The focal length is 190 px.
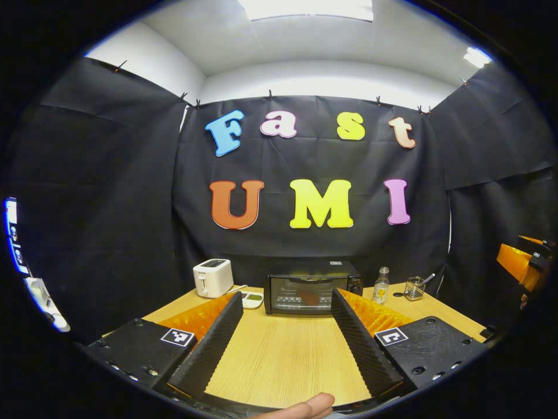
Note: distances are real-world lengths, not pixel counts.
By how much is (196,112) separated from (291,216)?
1.048 metres

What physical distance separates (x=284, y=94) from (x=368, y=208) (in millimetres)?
1087

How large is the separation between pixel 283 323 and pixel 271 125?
1.142 meters

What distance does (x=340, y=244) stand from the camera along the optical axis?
2.942 feet

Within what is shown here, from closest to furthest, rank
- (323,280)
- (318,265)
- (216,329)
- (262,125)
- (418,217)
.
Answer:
1. (216,329)
2. (323,280)
3. (318,265)
4. (418,217)
5. (262,125)

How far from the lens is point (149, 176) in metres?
0.760

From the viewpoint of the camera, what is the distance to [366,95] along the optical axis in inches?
41.68

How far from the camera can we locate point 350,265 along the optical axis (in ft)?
2.150

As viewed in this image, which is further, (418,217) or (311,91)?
(311,91)

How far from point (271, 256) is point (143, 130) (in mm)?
1027

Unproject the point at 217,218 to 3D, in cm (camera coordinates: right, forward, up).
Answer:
(-33.6, 96.8, -5.4)

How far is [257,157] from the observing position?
3.344 feet

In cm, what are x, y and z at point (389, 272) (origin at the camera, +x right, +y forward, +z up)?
(60.7, 83.9, -39.5)

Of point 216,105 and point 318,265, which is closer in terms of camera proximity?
point 318,265

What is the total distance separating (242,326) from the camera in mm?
486

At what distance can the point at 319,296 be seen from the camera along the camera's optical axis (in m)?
0.554

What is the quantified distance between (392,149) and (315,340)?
3.669 ft

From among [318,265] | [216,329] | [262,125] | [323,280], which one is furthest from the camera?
[262,125]

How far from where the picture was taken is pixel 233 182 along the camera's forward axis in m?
1.005

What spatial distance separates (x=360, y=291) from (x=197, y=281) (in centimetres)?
61.5

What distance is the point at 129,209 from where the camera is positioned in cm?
65.1

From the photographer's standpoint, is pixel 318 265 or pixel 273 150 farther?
pixel 273 150

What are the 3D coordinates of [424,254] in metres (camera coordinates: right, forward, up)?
(0.856, 0.819, -0.300)
